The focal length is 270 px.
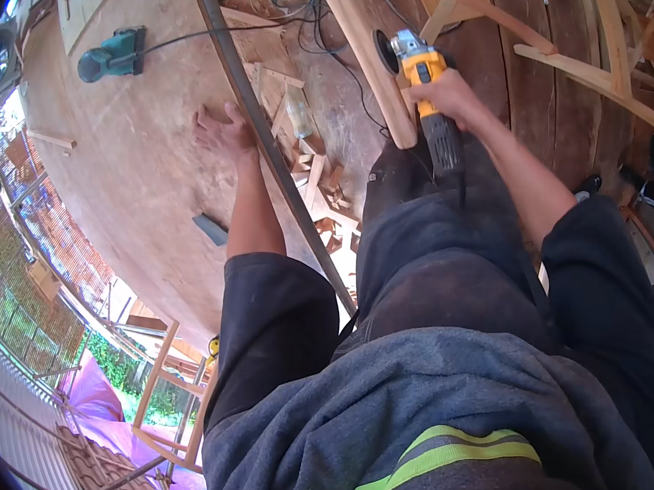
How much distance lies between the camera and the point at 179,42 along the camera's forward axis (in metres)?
0.348

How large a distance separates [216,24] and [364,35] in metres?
0.271

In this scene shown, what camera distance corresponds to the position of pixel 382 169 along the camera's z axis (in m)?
0.829

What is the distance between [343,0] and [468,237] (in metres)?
0.486

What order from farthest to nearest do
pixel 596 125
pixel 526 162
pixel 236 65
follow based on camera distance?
1. pixel 596 125
2. pixel 236 65
3. pixel 526 162

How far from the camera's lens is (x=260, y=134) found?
498mm

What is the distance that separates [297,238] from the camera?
2.129 feet

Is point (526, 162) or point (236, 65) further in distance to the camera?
point (236, 65)

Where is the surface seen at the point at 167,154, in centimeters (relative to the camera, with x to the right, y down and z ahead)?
(-37.9, -20.4, 53.5)

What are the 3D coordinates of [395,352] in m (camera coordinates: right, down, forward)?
(0.043, 0.071, 0.165)

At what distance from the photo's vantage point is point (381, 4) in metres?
0.739

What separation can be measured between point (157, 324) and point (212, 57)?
8.804ft

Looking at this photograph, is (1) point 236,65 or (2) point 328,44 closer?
(1) point 236,65

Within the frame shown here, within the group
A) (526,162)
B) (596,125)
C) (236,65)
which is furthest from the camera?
(596,125)

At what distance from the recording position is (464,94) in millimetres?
302

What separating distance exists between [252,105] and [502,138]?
0.440 m

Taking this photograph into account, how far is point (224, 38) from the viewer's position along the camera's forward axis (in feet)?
1.213

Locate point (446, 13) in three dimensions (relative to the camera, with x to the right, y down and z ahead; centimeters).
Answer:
(30.4, -63.5, 48.7)

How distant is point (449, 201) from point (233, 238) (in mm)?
436

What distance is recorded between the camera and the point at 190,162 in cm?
54.5

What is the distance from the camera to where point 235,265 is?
33.0 centimetres

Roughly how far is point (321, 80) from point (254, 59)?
32.1 centimetres
